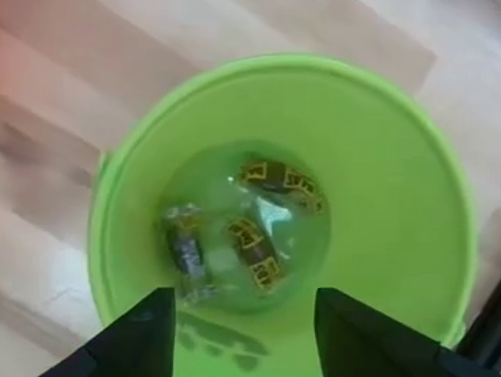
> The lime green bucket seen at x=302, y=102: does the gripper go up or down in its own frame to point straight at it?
up
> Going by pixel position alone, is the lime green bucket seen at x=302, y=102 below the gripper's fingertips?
no
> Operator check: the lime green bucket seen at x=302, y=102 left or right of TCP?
right
